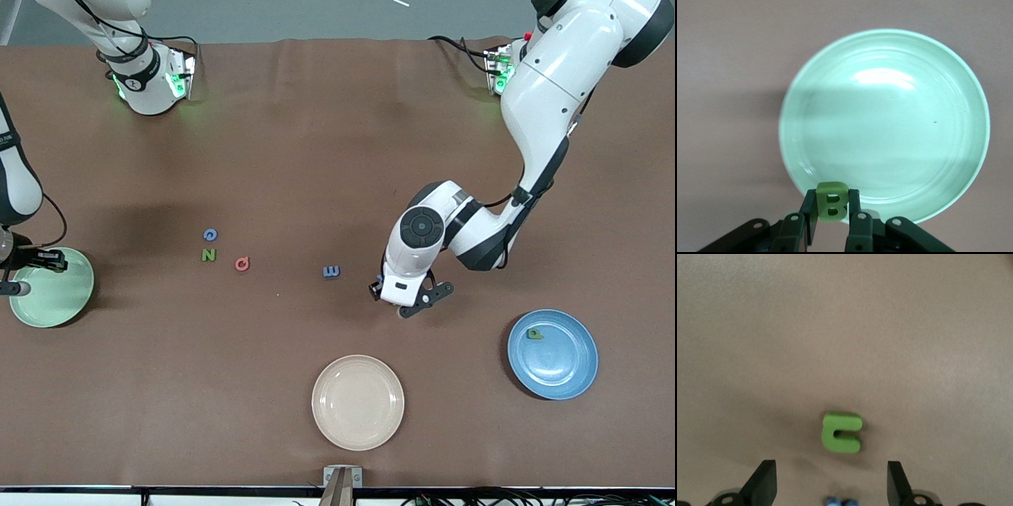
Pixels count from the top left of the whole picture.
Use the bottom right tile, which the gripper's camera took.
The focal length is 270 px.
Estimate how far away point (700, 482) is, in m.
0.175
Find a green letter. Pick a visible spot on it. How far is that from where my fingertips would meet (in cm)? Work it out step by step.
Where the fingertips would meet: at (830, 482), depth ≈ 16.4 cm
Green letter: at (830, 433), depth ≈ 16.4 cm
Forward = object depth - fingertip depth = 16.4 - 16.4 = 0.0 cm
Right of the fingertips ≈ -0.1 cm
Down from the fingertips ≈ -3.0 cm
Distance = sqrt(forward^2 + right^2 + down^2) = sqrt(0.0^2 + (-0.1)^2 + (-3.0)^2) = 3.0 cm
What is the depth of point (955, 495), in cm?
18.1
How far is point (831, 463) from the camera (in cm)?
17.5
